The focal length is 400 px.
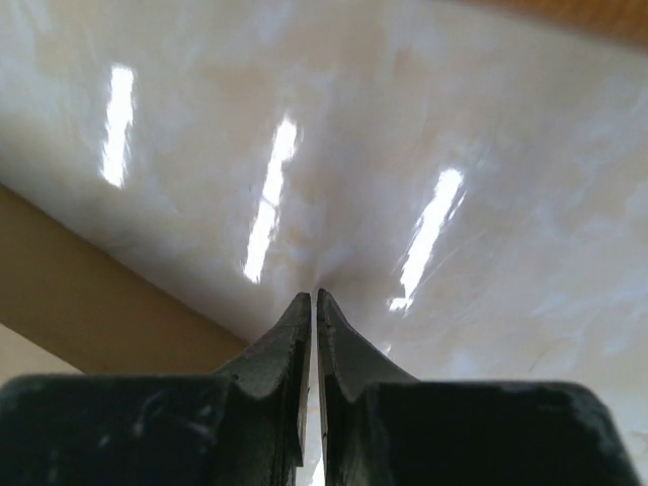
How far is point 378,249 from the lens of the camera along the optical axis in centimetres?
14.8

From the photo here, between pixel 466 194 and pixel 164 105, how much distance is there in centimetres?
10.9

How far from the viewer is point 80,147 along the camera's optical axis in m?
0.141

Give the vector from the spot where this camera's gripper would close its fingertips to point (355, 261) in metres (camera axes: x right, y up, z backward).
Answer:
(0.016, 0.014, -0.001)

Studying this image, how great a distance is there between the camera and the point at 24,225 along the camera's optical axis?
14.4cm

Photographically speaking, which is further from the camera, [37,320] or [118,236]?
[118,236]

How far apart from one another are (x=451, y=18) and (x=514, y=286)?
9.6 cm

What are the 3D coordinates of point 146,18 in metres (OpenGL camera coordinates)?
(-0.057, 0.073, -0.126)

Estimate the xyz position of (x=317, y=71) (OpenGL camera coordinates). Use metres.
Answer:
(-0.002, 0.057, -0.128)

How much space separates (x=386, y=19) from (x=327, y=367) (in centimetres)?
10.5

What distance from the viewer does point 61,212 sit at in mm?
150

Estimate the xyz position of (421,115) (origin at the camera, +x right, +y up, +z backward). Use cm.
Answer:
(3.2, 4.3, -13.1)

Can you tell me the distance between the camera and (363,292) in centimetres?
15.4

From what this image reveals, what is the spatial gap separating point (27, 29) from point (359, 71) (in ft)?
0.360

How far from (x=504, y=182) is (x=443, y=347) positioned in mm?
69

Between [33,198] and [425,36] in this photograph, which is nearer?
[425,36]

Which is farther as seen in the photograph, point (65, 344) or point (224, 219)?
point (224, 219)

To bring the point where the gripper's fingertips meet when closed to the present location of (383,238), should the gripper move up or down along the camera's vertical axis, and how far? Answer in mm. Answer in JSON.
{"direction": "up", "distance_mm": 23}

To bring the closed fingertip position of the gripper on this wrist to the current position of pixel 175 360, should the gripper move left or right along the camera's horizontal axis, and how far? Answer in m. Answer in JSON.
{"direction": "left", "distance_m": 0.048}

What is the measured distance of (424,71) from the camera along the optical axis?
126 mm

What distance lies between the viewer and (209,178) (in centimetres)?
14.3

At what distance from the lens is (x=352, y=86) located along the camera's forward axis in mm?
129

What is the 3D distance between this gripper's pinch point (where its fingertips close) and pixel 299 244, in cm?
2.2

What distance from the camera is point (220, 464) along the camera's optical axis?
33 mm

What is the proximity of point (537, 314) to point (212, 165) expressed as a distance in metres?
0.135
